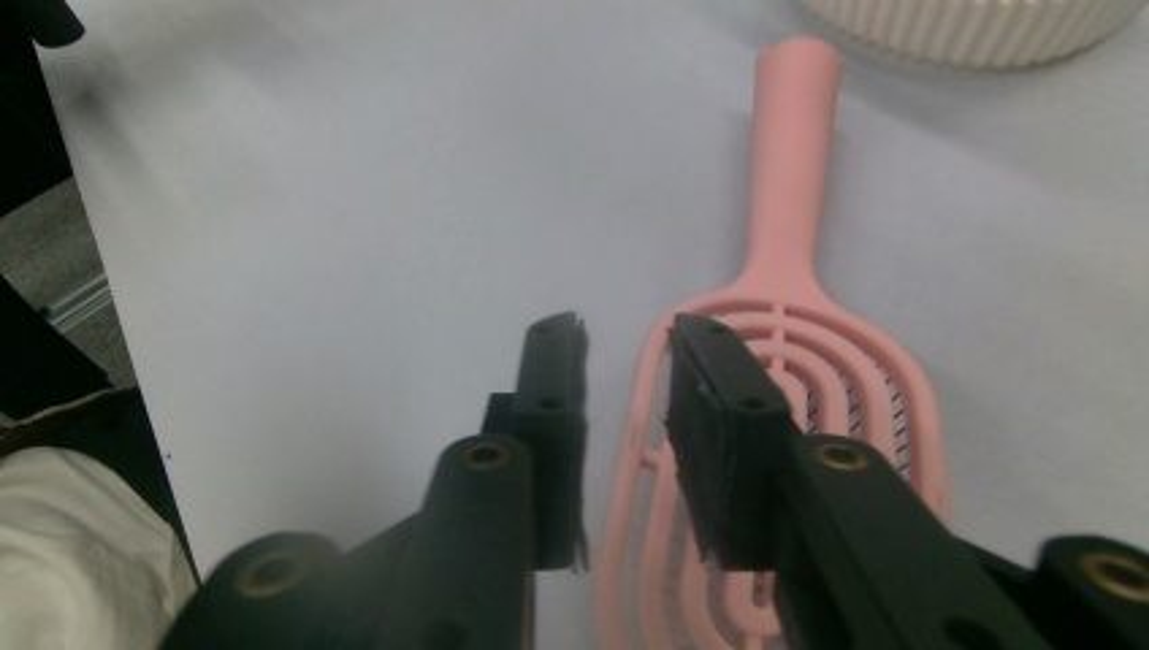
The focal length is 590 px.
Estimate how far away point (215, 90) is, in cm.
31.8
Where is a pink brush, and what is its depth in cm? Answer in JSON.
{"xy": [852, 380], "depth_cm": 15.1}
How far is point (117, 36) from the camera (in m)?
0.369
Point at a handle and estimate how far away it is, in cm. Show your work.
Pixel: (800, 63)
Opposite edges: (755, 162), (825, 167)
Size in the image = √((825 − 755)² + (167 − 162)²) = 70 px
Physical size ≈ 2.2 cm
Distance from the camera = focal length × physical size / size in the image = 590 × 2.2 / 70 = 18.5 cm
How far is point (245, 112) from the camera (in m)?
0.303
